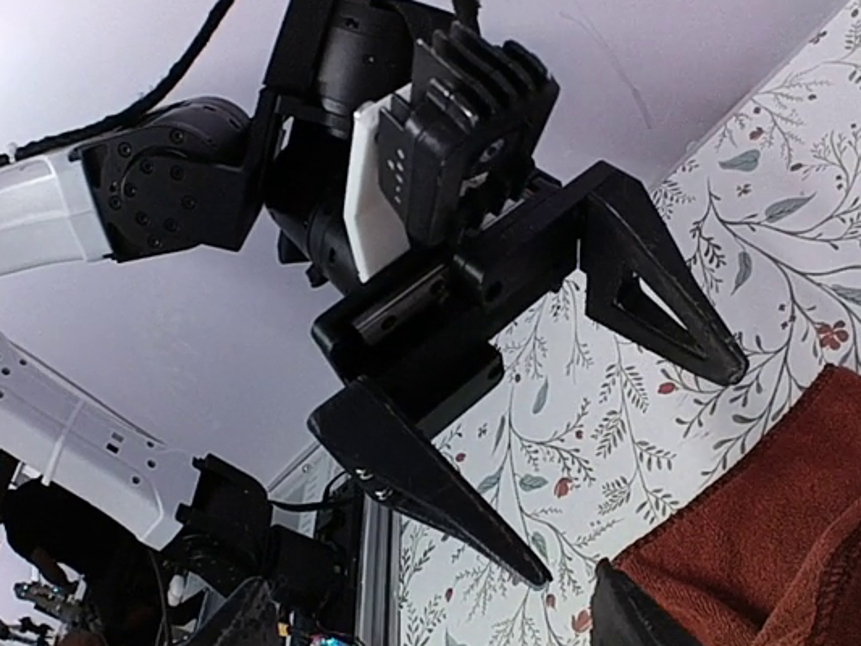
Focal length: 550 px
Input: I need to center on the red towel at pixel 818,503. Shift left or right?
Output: right
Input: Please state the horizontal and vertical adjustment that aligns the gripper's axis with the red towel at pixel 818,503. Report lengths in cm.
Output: Go 14.7 centimetres right and 4.5 centimetres down.
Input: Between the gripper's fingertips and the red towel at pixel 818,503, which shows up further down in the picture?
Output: The gripper's fingertips are further down in the picture.
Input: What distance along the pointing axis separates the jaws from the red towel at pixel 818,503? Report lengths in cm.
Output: Around 5.7 centimetres to go.
